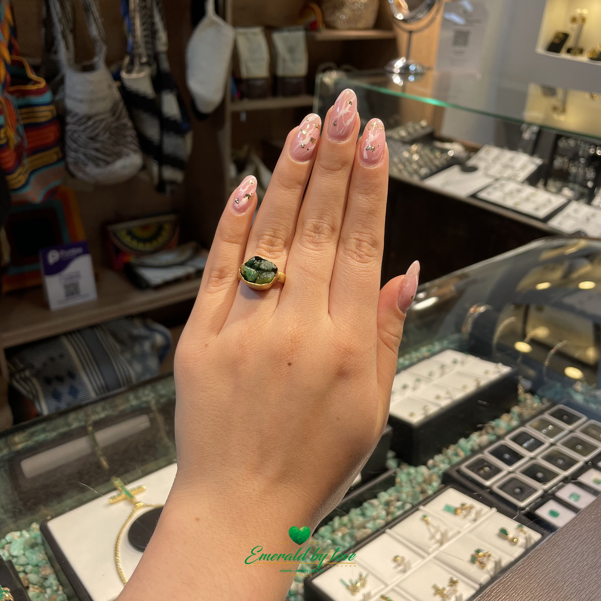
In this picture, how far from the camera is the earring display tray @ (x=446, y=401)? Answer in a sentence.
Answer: The depth of the earring display tray @ (x=446, y=401) is 86.5 centimetres.
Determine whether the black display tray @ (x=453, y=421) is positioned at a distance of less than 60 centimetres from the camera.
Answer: no
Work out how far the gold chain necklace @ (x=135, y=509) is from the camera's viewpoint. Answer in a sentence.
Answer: The camera is separated from the gold chain necklace @ (x=135, y=509) by 72.6 centimetres.
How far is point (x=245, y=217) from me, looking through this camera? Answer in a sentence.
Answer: The distance between the lens and point (x=245, y=217) is 68.7 centimetres.
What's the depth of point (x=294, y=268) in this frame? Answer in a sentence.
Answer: From where the picture was taken, point (x=294, y=268) is about 66.5 centimetres away.
